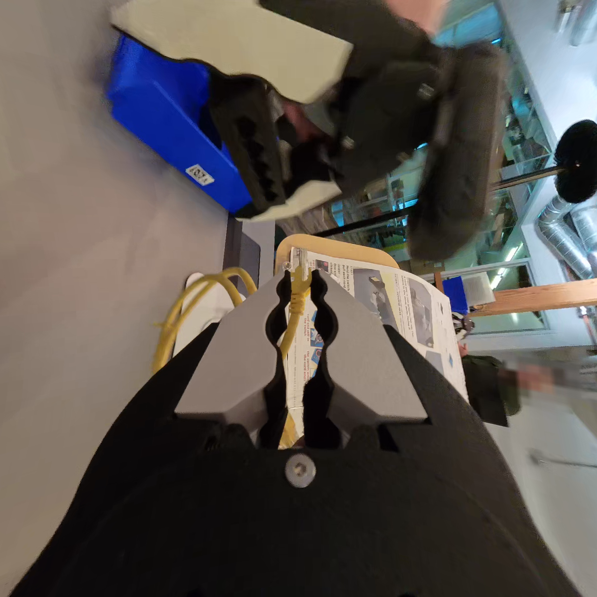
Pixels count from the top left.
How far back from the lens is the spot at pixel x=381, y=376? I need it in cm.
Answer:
7 cm
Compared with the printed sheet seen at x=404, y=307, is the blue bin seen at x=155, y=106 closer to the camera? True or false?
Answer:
true
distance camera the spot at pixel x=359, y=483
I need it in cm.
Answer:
5 cm
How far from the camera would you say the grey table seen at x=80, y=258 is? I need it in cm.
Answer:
29 cm
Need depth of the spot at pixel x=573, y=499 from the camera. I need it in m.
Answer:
2.94 m
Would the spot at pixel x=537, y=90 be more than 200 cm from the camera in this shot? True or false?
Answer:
true
